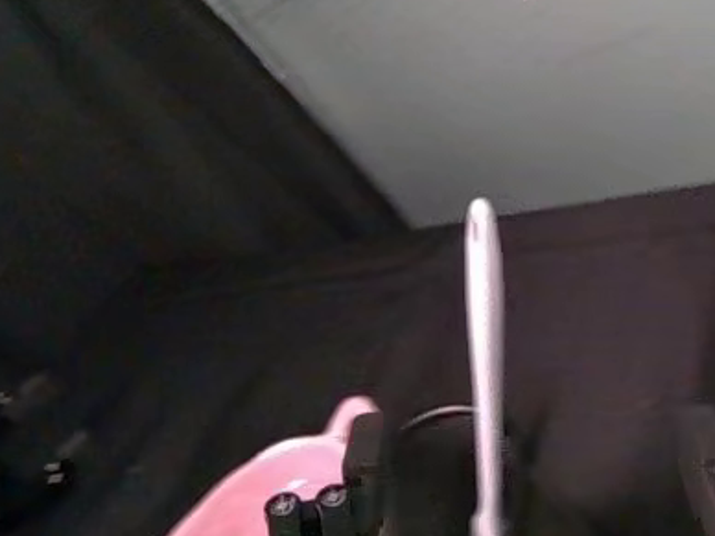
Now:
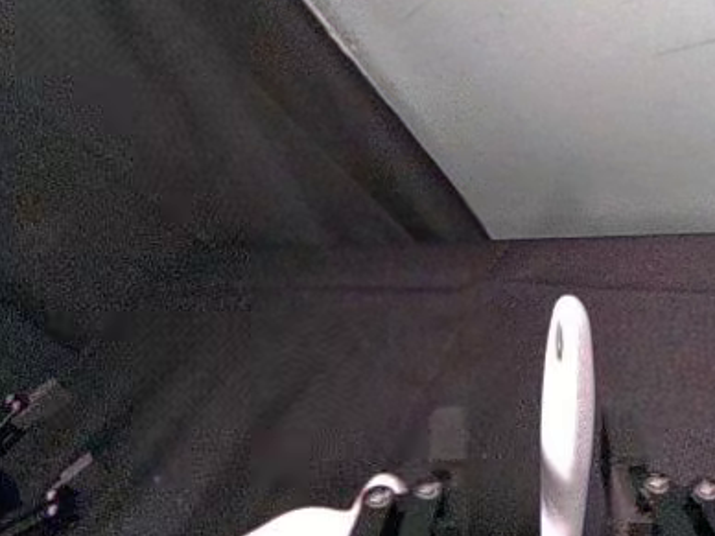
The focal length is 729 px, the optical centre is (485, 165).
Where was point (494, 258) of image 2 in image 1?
[424, 242]
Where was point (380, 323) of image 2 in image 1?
[331, 307]
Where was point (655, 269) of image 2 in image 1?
[560, 233]
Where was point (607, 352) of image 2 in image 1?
[525, 301]
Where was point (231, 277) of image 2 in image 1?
[183, 289]
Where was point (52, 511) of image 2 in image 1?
[57, 479]
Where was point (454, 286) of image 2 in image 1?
[394, 268]
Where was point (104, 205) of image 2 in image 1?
[50, 233]
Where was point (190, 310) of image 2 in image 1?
[145, 323]
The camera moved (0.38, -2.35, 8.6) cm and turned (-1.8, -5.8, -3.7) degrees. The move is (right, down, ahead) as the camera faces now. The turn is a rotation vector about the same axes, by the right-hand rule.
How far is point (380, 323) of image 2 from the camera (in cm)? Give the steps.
In image 1: (331, 307)
Lens distortion: small
Without the rotation = (331, 307) rotated by (1.8, 5.8, 3.7) degrees = (399, 274)
Shift in y = 274 − 323 = -49 px
Pixels from centre = 274 − 165 = 109 px
Depth = (focal length × move down − pixels from centre × move ahead) / shift = (729 × (-2.35) − 109 × 8.6) / (-49) = (-1713.15 − 937.4) / (-49) = -2650.55 / (-49) = 54.1 cm
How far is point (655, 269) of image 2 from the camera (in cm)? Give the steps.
In image 1: (560, 233)
Lens distortion: small
Without the rotation = (560, 233) rotated by (1.8, 5.8, 3.7) degrees = (631, 218)
Shift in y = 218 − 269 = -51 px
Pixels from centre = 218 − 165 = 53 px
Depth = (focal length × move down − pixels from centre × move ahead) / shift = (729 × (-2.35) − 53 × 8.6) / (-51) = (-1713.15 − 455.8) / (-51) = -2168.95 / (-51) = 42.5 cm
